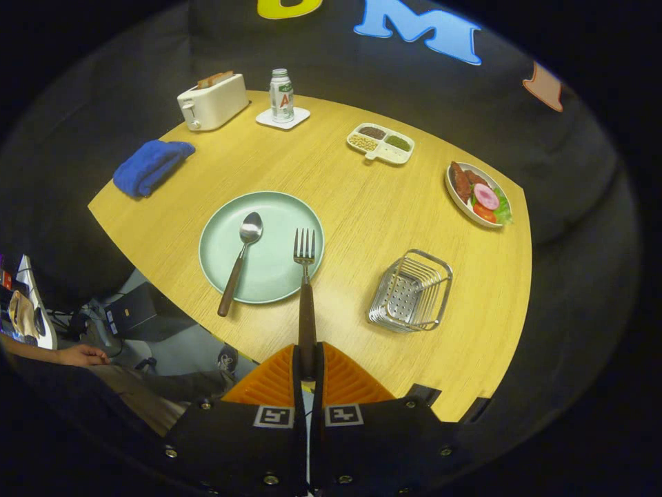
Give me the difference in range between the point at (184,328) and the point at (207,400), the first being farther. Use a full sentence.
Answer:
The depth of the point at (184,328) exceeds that of the point at (207,400) by 85.4cm.
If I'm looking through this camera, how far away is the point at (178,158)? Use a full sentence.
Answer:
The point at (178,158) sits 41.5cm from the camera.
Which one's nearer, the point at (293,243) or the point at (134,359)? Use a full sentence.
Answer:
Between the point at (293,243) and the point at (134,359), the lens is nearest to the point at (293,243).
